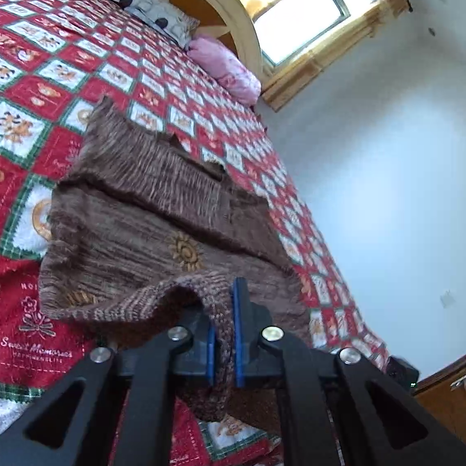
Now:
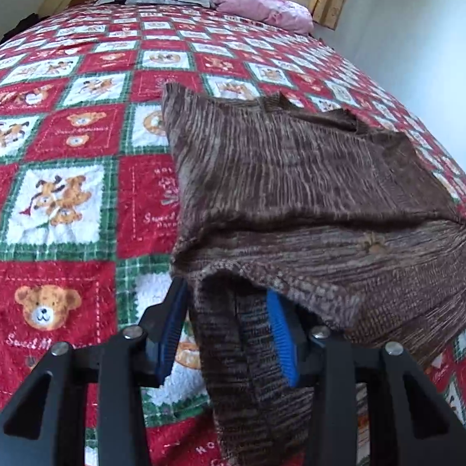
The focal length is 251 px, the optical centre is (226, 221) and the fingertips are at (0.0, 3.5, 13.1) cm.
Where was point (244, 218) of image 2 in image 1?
[103, 182]
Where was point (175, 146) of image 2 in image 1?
[87, 133]
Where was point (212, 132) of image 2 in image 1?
[113, 136]
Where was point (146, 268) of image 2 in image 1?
[43, 182]
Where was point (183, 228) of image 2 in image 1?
[69, 171]
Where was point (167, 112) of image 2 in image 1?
[94, 113]
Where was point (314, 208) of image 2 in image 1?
[149, 199]
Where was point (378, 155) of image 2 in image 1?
[226, 200]
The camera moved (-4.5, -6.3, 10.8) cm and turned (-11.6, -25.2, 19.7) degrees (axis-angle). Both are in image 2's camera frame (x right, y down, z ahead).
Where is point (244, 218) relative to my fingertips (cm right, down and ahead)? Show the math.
Same point in image 1: (103, 182)
Lens distortion: large, but it mostly cancels out here
Corrected for the turn = (103, 182) rotated by (11.6, 25.2, -19.7) degrees = (205, 159)
Disparity in y = 159 − 218 = -59 px
Pixels from centre = 159 − 221 = -62 px
Depth = (focal length × move down − pixels from centre × move ahead) ÷ disparity = (251 × (-6.3) − (-62) × 10.8) ÷ (-59) = (-1581.3 − (-669.6)) ÷ (-59) = -911.7 ÷ (-59) = 15.5 cm
Right of the camera = (x − centre x) × depth ÷ focal length = (244 − 226) × 15.5 ÷ 251 = 1.1 cm
Down from the camera = (y − centre y) × depth ÷ focal length = (218 − 221) × 15.5 ÷ 251 = -0.2 cm
From the fingertips = (right, down, depth) − fingertips = (1.1, -0.2, 15.5) − (0.0, 3.5, 13.1) = (1.1, -3.7, 2.4) cm
Is that point where the fingertips would close? no
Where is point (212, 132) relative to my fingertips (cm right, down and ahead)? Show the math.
Same point in image 1: (113, 136)
Lens distortion: large, but it mostly cancels out here
Corrected for the turn = (113, 136) rotated by (11.6, 25.2, -19.7) degrees = (196, 113)
Disparity in y = 113 − 132 = -19 px
Pixels from centre = 113 − 221 = -108 px
Depth = (focal length × move down − pixels from centre × move ahead) ÷ disparity = (251 × (-6.3) − (-108) × 10.8) ÷ (-19) = (-1581.3 − (-1166.4)) ÷ (-19) = -414.9 ÷ (-19) = 21.8 cm
Right of the camera ≈ -1.3 cm
Down from the camera ≈ -8.1 cm
From the fingertips = (right, down, depth) − fingertips = (-1.3, -8.1, 21.8) − (0.0, 3.5, 13.1) = (-1.3, -11.6, 8.7) cm
Is that point where the fingertips would close? no
